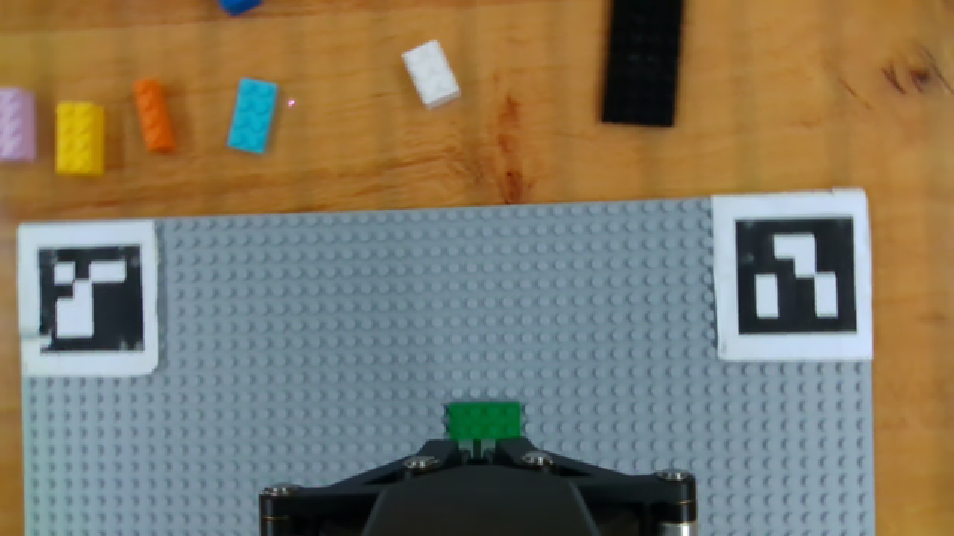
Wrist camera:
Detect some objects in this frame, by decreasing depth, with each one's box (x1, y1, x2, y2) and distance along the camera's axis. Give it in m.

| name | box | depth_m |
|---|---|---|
| black white square marker | [18, 220, 158, 377] | 0.304 |
| gray building baseplate | [22, 198, 875, 536] | 0.300 |
| light blue toy brick | [227, 79, 277, 155] | 0.300 |
| pink toy brick | [0, 88, 36, 161] | 0.300 |
| orange toy brick | [134, 79, 176, 152] | 0.298 |
| yellow toy brick | [55, 101, 104, 176] | 0.297 |
| white toy brick | [402, 40, 461, 109] | 0.290 |
| dark blue toy brick | [602, 0, 683, 127] | 0.289 |
| black white square marker | [713, 189, 872, 360] | 0.287 |

